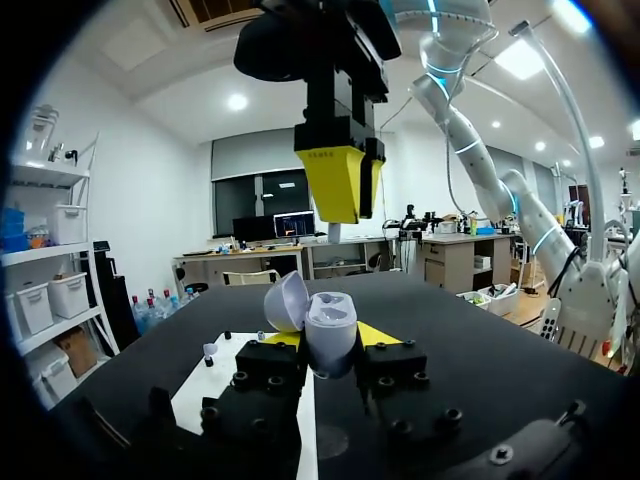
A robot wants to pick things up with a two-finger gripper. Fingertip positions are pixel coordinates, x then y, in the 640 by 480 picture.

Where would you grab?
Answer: [[197, 363], [229, 357]]

